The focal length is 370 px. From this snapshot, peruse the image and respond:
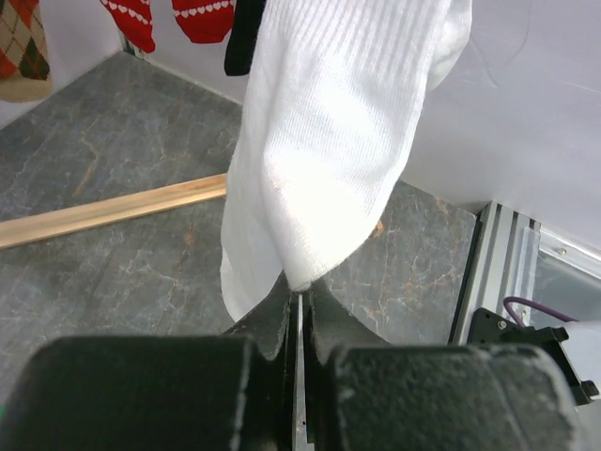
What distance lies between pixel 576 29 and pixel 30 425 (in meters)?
0.550

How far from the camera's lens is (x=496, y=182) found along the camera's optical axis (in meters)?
0.598

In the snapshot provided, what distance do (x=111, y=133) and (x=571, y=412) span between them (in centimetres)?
64.8

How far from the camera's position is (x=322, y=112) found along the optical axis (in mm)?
118

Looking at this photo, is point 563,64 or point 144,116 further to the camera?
point 144,116

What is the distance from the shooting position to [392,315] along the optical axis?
1.599 feet

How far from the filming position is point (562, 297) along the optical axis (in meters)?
0.551

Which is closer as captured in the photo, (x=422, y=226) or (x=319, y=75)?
(x=319, y=75)

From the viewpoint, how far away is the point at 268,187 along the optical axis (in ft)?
0.395

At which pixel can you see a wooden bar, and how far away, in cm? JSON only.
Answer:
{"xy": [114, 211], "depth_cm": 47.0}

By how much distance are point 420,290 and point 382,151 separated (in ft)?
1.435

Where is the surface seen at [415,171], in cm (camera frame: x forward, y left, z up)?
(64.0, -19.1, 9.7)

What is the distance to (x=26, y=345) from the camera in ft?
1.296

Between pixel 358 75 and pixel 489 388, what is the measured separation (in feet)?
0.350

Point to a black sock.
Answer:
[246, 38]

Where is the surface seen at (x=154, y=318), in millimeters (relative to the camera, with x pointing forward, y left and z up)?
(433, 179, -109)

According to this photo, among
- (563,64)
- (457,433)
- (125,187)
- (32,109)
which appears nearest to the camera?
(457,433)

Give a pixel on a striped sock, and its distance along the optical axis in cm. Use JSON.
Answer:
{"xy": [329, 141], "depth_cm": 11.8}

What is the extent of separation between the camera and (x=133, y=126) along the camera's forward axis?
1.910ft

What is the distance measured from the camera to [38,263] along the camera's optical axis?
0.443m
